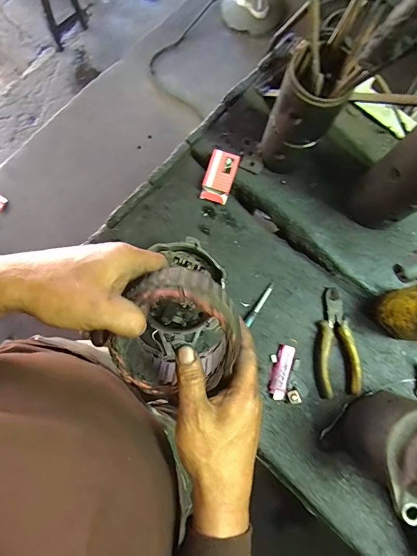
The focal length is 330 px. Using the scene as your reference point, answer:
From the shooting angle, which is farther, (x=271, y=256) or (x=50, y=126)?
(x=50, y=126)

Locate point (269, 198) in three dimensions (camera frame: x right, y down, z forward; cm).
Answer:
(10.0, -12.9, 54.5)

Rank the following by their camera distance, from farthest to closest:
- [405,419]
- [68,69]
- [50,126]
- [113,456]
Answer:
[68,69] > [50,126] > [405,419] > [113,456]

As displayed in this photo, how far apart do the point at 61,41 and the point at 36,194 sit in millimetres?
1015

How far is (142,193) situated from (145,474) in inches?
15.70

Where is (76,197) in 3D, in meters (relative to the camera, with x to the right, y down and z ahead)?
(-0.605, -0.370, 1.526)

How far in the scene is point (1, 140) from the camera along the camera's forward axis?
1.727m

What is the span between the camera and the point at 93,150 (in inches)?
58.12

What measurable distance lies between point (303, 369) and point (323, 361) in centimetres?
3.2

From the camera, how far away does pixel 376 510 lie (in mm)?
466

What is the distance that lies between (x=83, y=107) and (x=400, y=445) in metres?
1.647

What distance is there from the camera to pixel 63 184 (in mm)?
1492

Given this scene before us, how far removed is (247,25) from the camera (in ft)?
5.350

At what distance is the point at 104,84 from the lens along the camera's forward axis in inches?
59.40

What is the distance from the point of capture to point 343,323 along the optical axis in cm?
49.5

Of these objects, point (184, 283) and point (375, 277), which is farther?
point (375, 277)

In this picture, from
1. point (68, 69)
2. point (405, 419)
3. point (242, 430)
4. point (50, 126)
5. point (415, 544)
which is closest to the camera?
point (242, 430)

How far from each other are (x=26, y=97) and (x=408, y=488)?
2.194 meters

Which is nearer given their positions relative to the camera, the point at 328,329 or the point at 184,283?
the point at 184,283

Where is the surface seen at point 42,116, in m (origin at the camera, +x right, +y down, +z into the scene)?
(-0.865, -0.844, 1.739)

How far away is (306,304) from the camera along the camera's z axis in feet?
1.692

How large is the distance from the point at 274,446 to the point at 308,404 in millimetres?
77

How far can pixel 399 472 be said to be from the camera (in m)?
0.358
